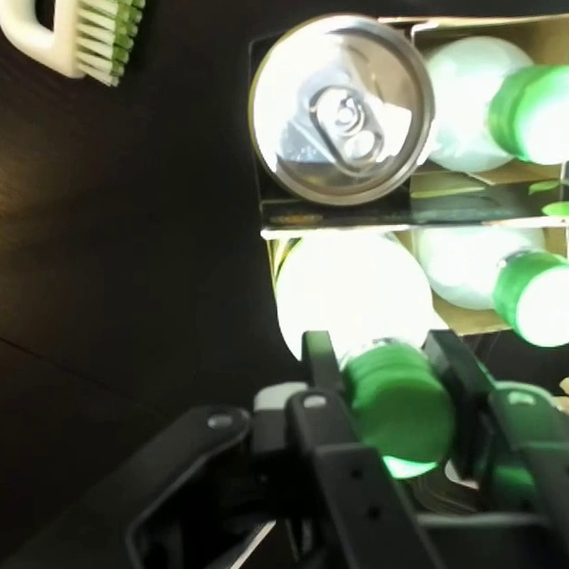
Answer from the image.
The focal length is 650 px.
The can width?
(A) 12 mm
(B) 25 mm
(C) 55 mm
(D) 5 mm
(C) 55 mm
